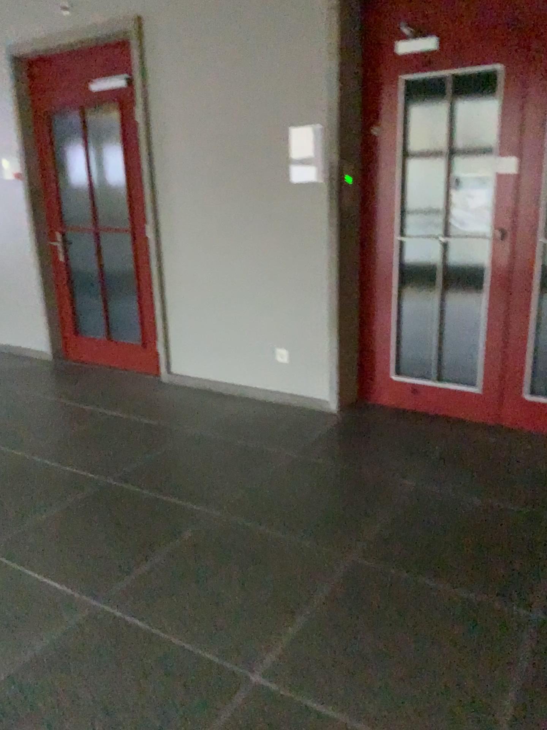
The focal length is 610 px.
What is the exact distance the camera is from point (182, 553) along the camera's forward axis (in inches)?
95.7

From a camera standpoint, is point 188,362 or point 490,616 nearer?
point 490,616

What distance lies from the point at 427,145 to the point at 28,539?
9.39 ft

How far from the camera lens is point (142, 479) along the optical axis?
306cm

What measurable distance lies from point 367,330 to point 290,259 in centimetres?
66

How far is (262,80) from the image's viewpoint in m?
3.57

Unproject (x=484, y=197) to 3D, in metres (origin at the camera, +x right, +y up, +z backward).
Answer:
(1.16, 0.87, -3.31)

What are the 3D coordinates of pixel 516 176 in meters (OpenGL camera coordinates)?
(1.27, 0.94, -3.16)

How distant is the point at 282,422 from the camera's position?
373 centimetres

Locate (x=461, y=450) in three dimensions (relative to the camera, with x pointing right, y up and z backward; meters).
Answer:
(1.02, -0.50, -3.27)

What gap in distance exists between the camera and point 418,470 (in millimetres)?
3061

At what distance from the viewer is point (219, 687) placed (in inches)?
69.8

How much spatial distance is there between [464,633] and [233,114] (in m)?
3.09

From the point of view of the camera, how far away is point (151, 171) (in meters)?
4.17

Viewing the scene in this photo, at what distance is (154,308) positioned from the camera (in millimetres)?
4465

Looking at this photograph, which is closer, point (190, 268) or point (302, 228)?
point (302, 228)

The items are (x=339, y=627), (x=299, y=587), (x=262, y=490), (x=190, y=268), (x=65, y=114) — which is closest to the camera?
(x=339, y=627)

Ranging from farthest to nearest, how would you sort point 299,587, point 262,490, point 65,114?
point 65,114
point 262,490
point 299,587

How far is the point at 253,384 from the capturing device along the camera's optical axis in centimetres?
416

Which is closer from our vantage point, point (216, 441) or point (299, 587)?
point (299, 587)

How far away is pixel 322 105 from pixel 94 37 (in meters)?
1.87

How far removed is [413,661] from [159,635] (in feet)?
2.66

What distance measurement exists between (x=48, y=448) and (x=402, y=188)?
2525mm
